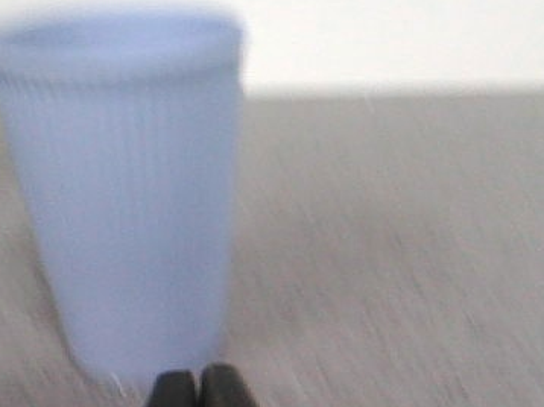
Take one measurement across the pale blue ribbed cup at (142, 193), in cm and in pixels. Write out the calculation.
Actual size ~ 6.5 cm
Endpoints: (23, 193), (231, 193)
Size in the image = 231 - 23 = 208 px
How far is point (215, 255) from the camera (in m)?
0.244
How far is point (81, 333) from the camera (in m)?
0.249
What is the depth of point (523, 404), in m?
0.236
